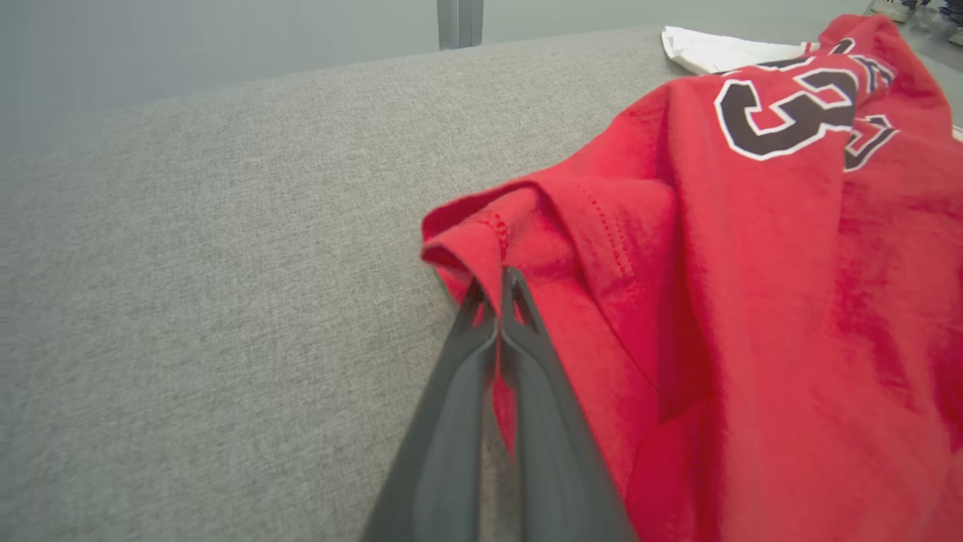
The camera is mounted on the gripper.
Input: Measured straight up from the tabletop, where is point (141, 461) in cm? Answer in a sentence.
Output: Its height is 0.0 centimeters.
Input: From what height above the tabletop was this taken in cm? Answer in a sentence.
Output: The camera is at 11.8 centimeters.
